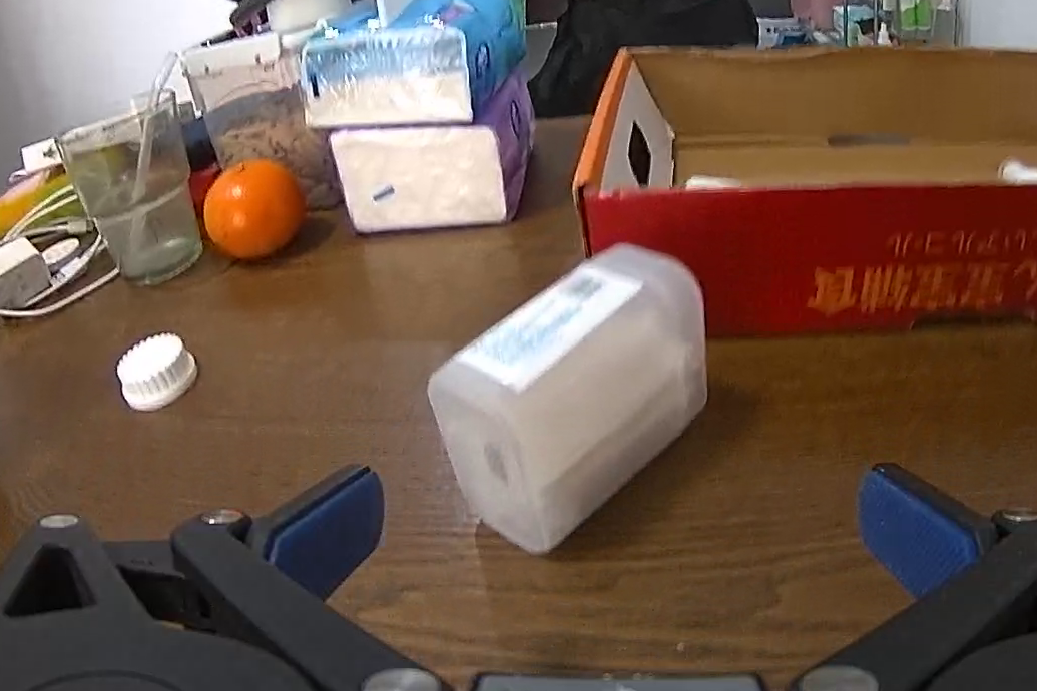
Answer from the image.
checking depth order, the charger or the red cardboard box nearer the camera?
The red cardboard box
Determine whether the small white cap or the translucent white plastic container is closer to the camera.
The translucent white plastic container
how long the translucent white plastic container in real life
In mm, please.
Roughly 100 mm
